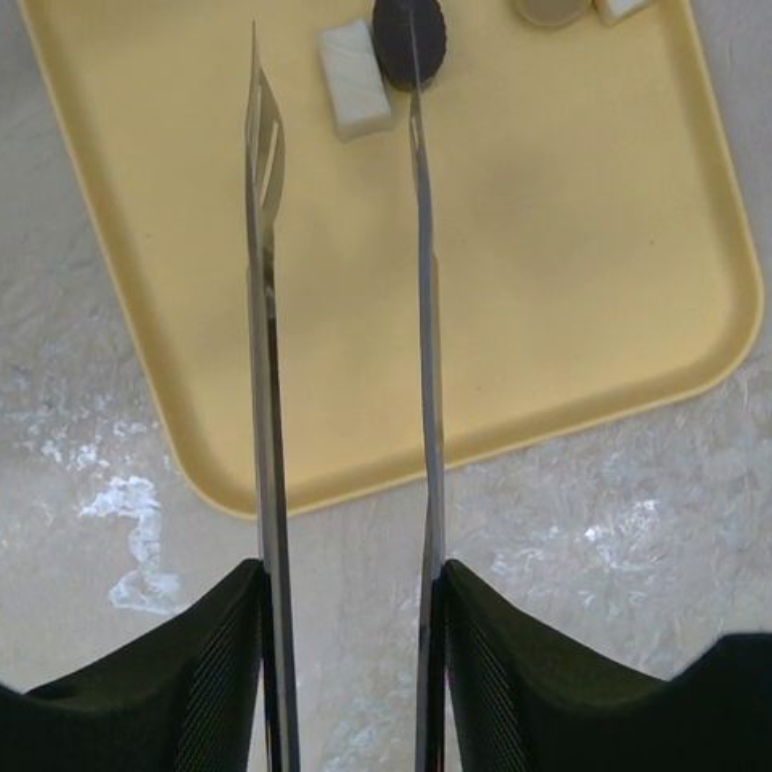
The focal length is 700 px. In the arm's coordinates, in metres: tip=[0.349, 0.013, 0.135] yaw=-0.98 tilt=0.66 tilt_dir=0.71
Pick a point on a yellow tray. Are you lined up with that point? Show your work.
Yellow tray: pixel (595, 250)
Where the gripper would land if lowered vertically: (383, 463)
Gap right in the picture ≈ 0.078 m
Gap up in the picture ≈ 0.080 m
Picture right, in the arm's axes = (cos(yaw), sin(yaw)) = (cos(-0.98), sin(-0.98)) = (0.557, -0.830)
Picture up, in the arm's axes = (-sin(yaw), cos(yaw)) = (0.830, 0.557)
Move = gap right × picture right + gap up × picture up = 0.078 × (0.557, -0.830) + 0.080 × (0.830, 0.557) = (0.110, -0.020) m
New position = tip + move = (0.349, 0.013) + (0.110, -0.020) = (0.459, -0.007) m
Length of the move = √(0.110² + (-0.020)²) = 0.112 m
Lined up (within 0.02 m)? 0.112 ≥ 0.02, so no
